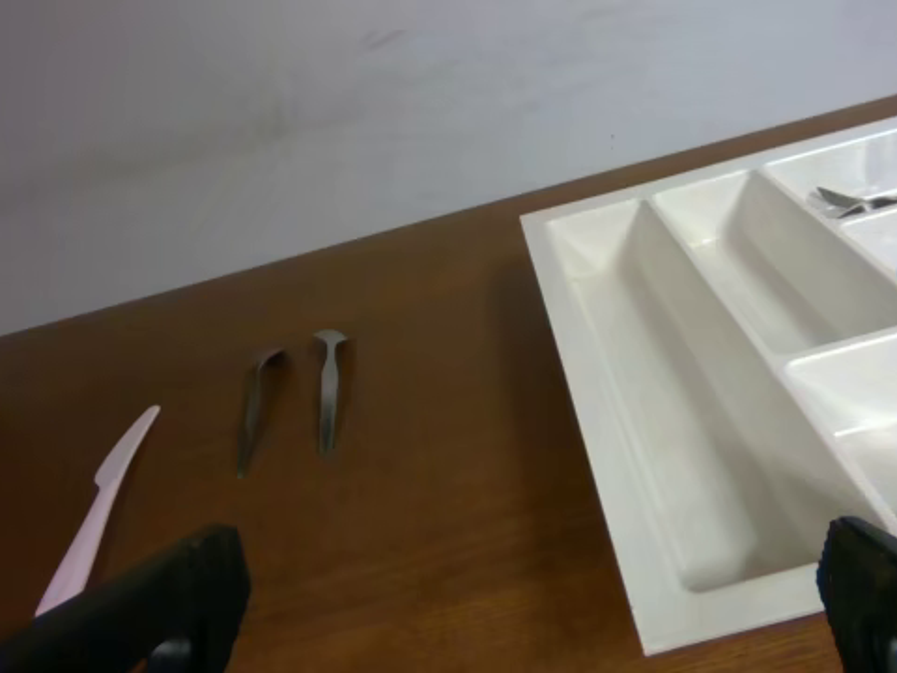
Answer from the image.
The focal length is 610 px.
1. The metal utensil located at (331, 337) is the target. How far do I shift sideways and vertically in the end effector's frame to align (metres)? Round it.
Shift 0.16 metres left and 0.13 metres down.
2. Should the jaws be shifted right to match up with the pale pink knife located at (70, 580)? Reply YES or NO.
NO
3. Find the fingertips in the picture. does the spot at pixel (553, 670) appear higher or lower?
In the picture, the spot at pixel (553, 670) appears lower than the fingertips.
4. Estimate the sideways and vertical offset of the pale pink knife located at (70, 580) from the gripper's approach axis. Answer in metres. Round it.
Shift 0.26 metres left and 0.19 metres down.
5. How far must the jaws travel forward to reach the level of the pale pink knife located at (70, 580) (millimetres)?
Something like 166 millimetres.
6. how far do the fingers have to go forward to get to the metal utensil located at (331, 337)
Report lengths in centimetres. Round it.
That'd be 35 centimetres.
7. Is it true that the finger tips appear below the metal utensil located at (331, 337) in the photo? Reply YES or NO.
YES.
